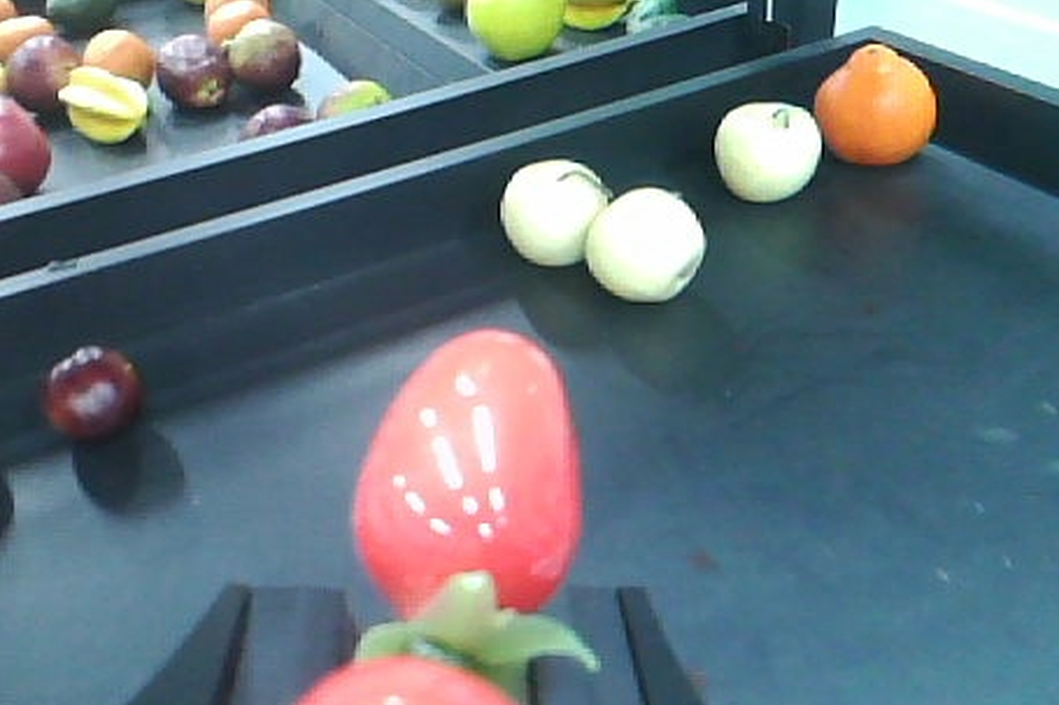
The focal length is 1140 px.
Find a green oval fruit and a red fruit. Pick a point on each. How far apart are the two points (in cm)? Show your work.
Green oval fruit: pixel (82, 1), depth ≈ 142.2 cm
Red fruit: pixel (471, 478), depth ≈ 13.0 cm
Difference across the image ≈ 64.4 cm
Depth difference = 142.2 - 13.0 = 129.2 cm
Distance = √(difference across the image² + depth difference²) = √(64.4² + 129.2²) = 144.4 cm
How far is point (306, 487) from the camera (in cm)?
71.2
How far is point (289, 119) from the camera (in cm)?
102.4
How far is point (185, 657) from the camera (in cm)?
10.9
